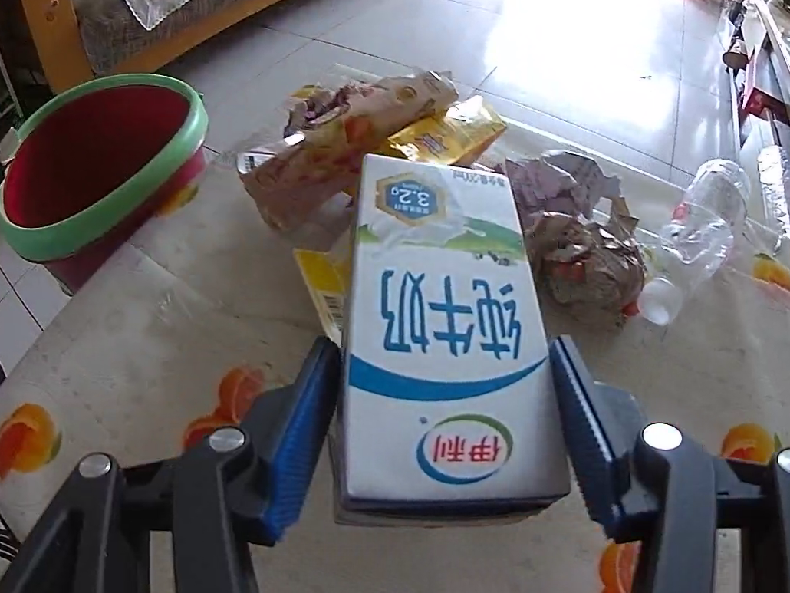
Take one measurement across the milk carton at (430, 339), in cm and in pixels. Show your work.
Actual span ~ 4.8 cm
Endpoints: (346, 332), (547, 349)
Span in pixels = sqrt((547 - 346)**2 + (349 - 332)**2) = 202 px
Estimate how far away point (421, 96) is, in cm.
30.9
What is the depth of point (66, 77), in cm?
80.6
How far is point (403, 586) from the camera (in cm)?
19.1
